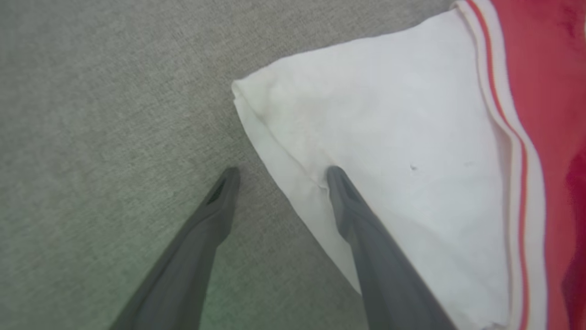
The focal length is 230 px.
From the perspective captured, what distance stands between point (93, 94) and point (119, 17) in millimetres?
38

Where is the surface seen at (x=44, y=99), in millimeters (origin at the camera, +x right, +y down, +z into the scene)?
(-109, -26, 93)

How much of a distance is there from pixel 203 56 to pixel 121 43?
1.47 inches

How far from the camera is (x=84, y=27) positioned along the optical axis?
3.86 inches

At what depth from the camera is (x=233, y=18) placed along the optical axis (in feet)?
0.35

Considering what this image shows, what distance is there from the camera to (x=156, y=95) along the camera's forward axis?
0.327ft

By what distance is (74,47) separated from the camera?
0.318ft

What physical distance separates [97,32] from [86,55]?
12 mm

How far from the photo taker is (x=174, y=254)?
62mm

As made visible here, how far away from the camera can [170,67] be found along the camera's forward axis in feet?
0.34

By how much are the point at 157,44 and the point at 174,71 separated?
0.01m

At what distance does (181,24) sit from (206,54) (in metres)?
0.02

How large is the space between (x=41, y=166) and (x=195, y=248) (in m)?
0.09

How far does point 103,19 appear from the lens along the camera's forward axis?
99 millimetres

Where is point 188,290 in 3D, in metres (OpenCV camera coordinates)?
(-0.027, 0.035, 0.058)

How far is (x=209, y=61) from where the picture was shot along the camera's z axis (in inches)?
4.09

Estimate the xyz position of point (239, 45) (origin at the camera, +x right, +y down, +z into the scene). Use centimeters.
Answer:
(-2.5, -5.3, 10.6)

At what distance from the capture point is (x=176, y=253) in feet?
0.20
